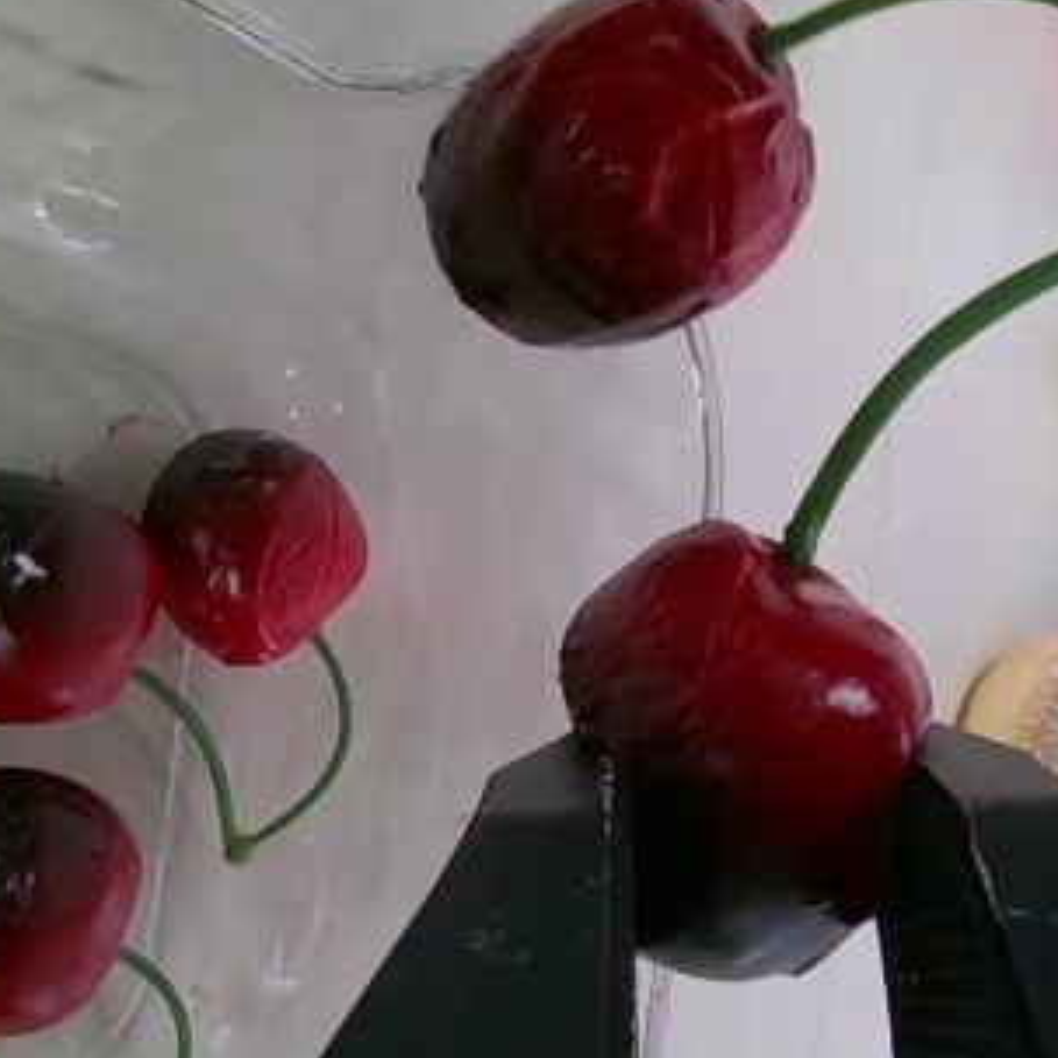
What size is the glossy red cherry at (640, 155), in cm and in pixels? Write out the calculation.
Real span ≈ 2.9 cm
Endpoints: (446, 267), (788, 71)
Apparent span = √((788 - 446)² + (267 - 71)²) = 394 px
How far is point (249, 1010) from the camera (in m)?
0.206
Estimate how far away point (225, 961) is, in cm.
20.3
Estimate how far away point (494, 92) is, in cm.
9.6
